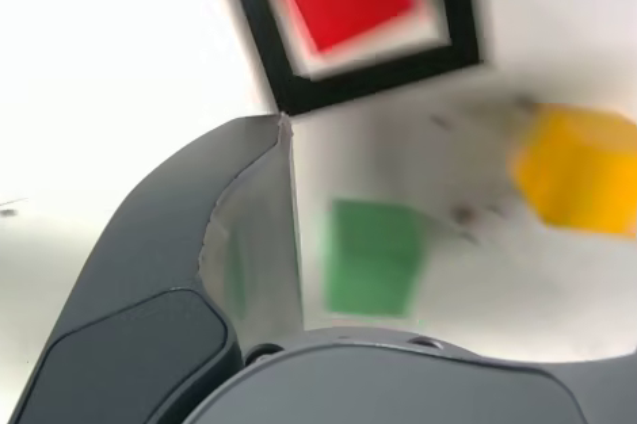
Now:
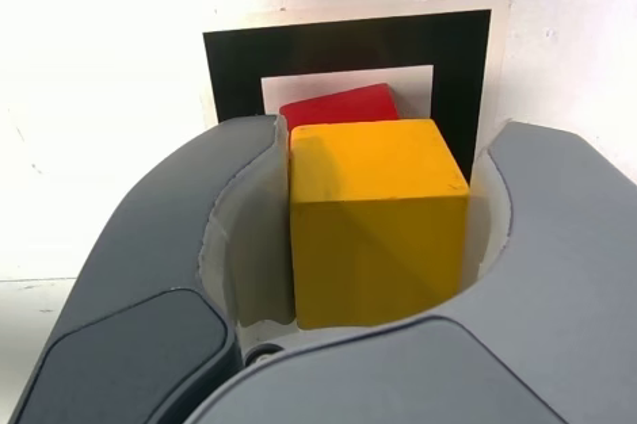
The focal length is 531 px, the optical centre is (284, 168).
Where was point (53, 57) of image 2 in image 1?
out of view
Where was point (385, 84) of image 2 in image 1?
out of view
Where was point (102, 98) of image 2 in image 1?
out of view
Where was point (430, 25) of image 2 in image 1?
out of view
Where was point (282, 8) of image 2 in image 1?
out of view
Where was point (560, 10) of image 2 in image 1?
out of view
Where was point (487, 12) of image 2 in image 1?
out of view
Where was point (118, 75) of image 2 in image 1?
out of view
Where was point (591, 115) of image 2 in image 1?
out of view
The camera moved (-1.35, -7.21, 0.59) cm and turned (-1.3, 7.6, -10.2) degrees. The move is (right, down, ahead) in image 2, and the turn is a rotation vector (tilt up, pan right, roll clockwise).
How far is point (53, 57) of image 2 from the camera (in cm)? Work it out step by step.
In image 1: out of view, so can't triangulate
Estimated depth: about 18.7 cm
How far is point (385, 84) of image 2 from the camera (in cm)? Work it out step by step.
In image 1: out of view, so can't triangulate
Estimated depth: about 18.9 cm
